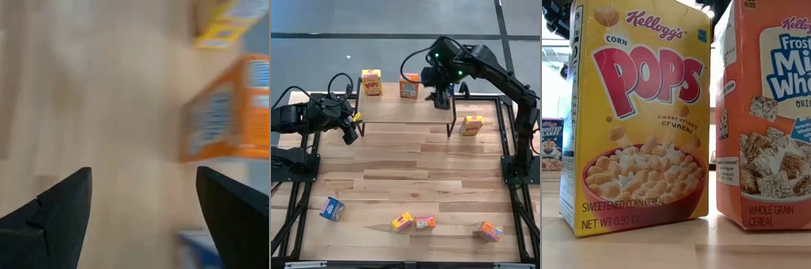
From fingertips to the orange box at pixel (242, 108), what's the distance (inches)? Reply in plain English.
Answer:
The straight-line distance between the gripper tips and the orange box at pixel (242, 108) is 4.0 inches.
